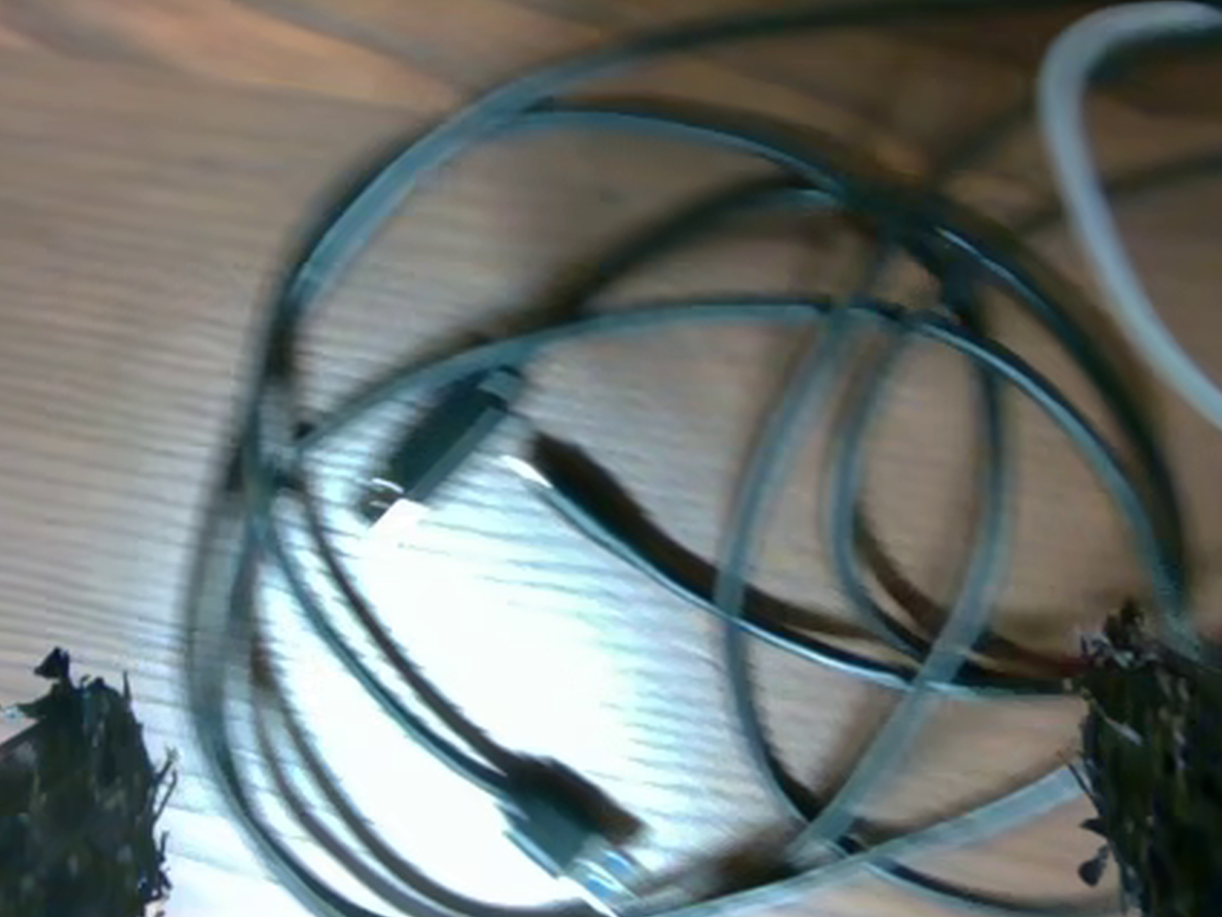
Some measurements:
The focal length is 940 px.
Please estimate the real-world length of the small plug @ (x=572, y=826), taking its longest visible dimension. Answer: 37 millimeters
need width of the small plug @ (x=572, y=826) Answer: 20 millimeters
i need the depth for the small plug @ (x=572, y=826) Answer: 201 millimeters
